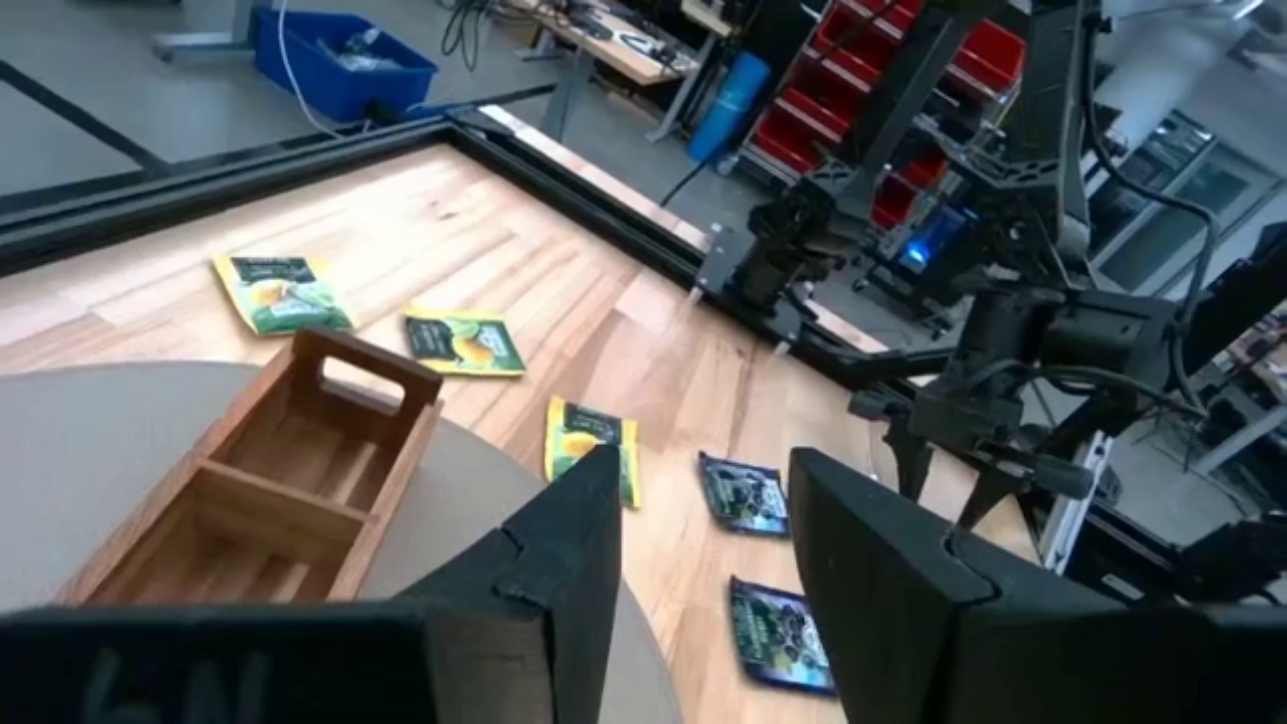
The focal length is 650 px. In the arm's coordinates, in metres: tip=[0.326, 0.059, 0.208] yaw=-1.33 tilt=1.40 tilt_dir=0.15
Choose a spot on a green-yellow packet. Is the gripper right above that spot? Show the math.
Green-yellow packet: at (284, 298)
Where the gripper would land: below the image
Offset right in the image ≈ -0.162 m
Offset up in the image ≈ 0.275 m
Image right, in the arm's axes = (cos(yaw), sin(yaw)) = (cos(-1.33), sin(-1.33)) = (0.238, -0.971)
Image up, in the arm's axes = (-sin(yaw), cos(yaw)) = (0.971, 0.238)
Move = offset right · image right + offset up · image up = -0.162 · (0.238, -0.971) + 0.275 · (0.971, 0.238) = (0.228, 0.223) m
New position = tip + move = (0.326, 0.059) + (0.228, 0.223) = (0.554, 0.282) m
Distance to move = √(0.228² + 0.223²) = 0.319 m
Lined up (within 0.02 m)? 0.319 ≥ 0.02, so no
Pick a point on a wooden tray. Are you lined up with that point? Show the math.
Wooden tray: at (256, 525)
Where the gripper would land: below the image
Offset right in the image ≈ -0.097 m
Offset up in the image ≈ 0.109 m
Image right, in the arm's axes = (cos(yaw), sin(yaw)) = (cos(-1.33), sin(-1.33)) = (0.238, -0.971)
Image up, in the arm's axes = (-sin(yaw), cos(yaw)) = (0.971, 0.238)
Move = offset right · image right + offset up · image up = -0.097 · (0.238, -0.971) + 0.109 · (0.971, 0.238) = (0.083, 0.120) m
New position = tip + move = (0.326, 0.059) + (0.083, 0.120) = (0.409, 0.179) m
Distance to move = √(0.083² + 0.120²) = 0.146 m
Lined up (within 0.02 m)? 0.146 ≥ 0.02, so no
